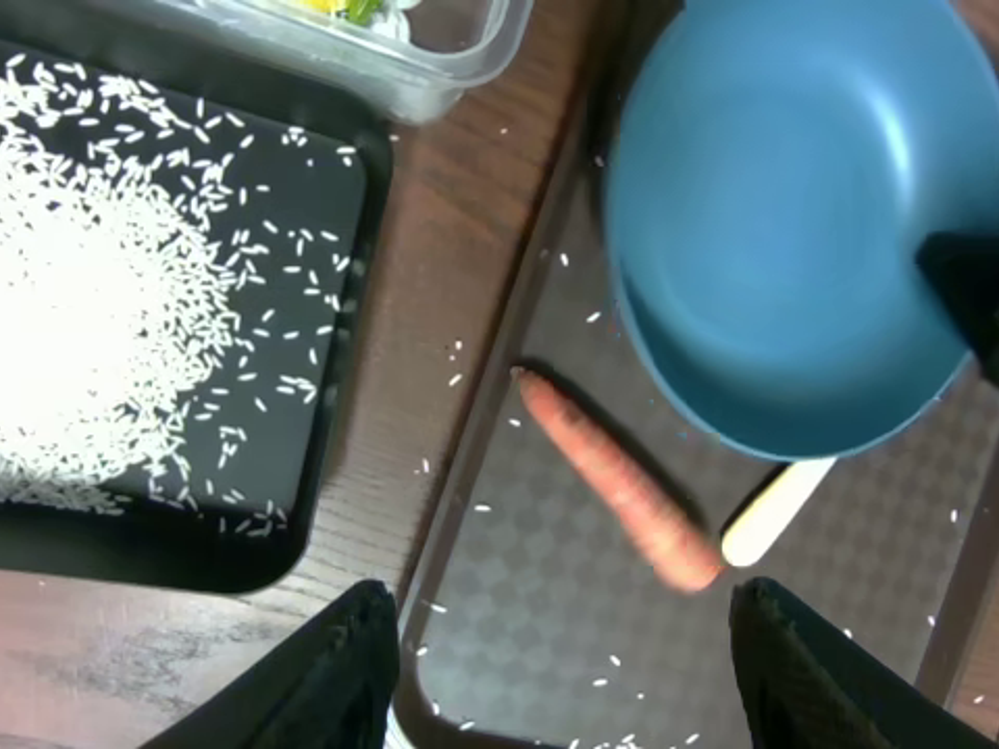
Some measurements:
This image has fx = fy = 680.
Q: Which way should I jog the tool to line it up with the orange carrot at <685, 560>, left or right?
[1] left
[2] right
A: 2
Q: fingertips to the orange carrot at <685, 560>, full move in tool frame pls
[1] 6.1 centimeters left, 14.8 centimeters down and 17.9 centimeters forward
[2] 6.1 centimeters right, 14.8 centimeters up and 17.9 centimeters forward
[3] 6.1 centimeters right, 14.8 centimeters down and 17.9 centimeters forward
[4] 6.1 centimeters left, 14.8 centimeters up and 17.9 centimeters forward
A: 3
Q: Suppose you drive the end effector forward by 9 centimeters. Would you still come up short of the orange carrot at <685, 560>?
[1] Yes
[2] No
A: 1
